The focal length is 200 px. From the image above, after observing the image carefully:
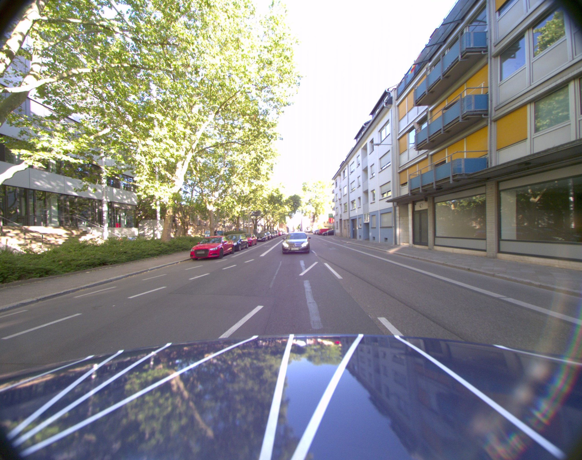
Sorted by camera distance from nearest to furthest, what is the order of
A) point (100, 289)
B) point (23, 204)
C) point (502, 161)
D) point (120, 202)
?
1. point (100, 289)
2. point (502, 161)
3. point (23, 204)
4. point (120, 202)

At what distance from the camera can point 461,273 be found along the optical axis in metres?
7.69

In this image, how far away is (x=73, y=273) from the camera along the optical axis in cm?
807

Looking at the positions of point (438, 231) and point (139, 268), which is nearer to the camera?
point (139, 268)

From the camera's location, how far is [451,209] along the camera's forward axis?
41.7 ft

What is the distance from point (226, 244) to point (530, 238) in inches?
758

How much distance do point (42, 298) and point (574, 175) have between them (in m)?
16.2

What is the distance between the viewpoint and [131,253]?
1124cm

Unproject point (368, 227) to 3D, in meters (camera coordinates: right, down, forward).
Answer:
(9.72, -0.66, 26.04)

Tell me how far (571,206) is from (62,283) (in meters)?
26.2

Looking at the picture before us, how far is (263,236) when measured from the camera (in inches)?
1259

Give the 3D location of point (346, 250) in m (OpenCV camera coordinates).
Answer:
(4.44, 1.46, 16.67)

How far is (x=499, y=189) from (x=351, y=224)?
923 inches

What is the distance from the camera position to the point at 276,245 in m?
22.9

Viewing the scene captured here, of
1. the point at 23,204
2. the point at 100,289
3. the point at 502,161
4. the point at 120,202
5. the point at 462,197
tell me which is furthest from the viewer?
the point at 120,202

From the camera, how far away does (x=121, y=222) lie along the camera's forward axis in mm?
26311

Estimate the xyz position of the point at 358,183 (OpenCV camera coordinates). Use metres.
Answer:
(9.10, -6.64, 27.91)

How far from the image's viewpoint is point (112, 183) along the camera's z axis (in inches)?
963

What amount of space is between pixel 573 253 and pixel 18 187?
31905 mm

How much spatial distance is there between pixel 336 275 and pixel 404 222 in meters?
12.2

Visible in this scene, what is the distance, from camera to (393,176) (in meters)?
17.2

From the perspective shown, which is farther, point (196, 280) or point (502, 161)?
point (502, 161)

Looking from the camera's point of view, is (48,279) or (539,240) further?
(539,240)
